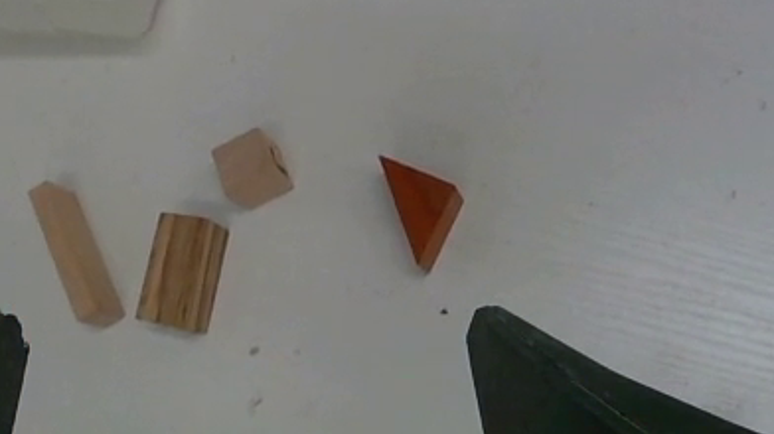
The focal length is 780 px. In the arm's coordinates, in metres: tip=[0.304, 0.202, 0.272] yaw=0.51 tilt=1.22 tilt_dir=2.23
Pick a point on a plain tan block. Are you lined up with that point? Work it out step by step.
Plain tan block: at (68, 235)
Going straight down, the gripper lands at: (456, 417)
Offset right in the image ≈ -0.207 m
Offset up in the image ≈ 0.108 m
Image right, in the arm's axes = (cos(yaw), sin(yaw)) = (cos(0.51), sin(0.51)) = (0.873, 0.488)
Image up, in the arm's axes = (-sin(yaw), cos(yaw)) = (-0.488, 0.873)
Move = offset right * image right + offset up * image up = -0.207 * (0.873, 0.488) + 0.108 * (-0.488, 0.873) = (-0.233, -0.007) m
Goal = tip + move = (0.304, 0.202) + (-0.233, -0.007) = (0.071, 0.195) m
Distance to move = sqrt((-0.233)^2 + (-0.007)^2) = 0.233 m
Lined up (within 0.02 m)? 0.233 >= 0.02, so no
